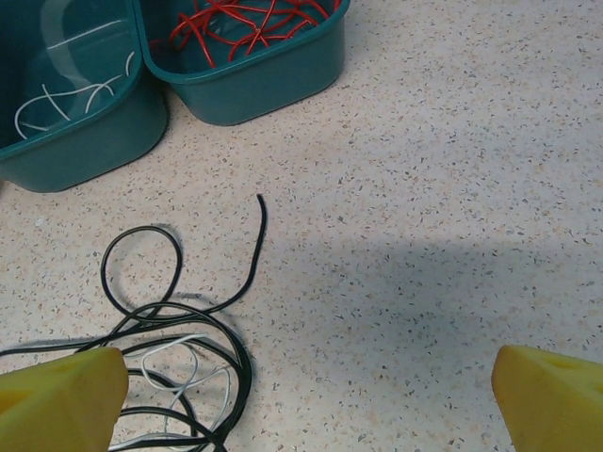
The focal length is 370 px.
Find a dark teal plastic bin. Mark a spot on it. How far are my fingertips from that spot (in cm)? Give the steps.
Where the fingertips would meet: pixel (308, 366), depth: about 9.3 cm
Dark teal plastic bin: pixel (296, 68), depth: about 27.4 cm
Forward = object depth - fingertip depth = 27.4 - 9.3 = 18.1 cm
Right of the fingertips: about -0.6 cm
Down from the fingertips: about -15.5 cm
Straight-line distance = sqrt(forward^2 + right^2 + down^2) = sqrt(18.1^2 + (-0.6)^2 + (-15.5)^2) = 23.8 cm
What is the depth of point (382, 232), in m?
0.246
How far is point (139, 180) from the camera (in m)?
0.308
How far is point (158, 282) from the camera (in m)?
0.260
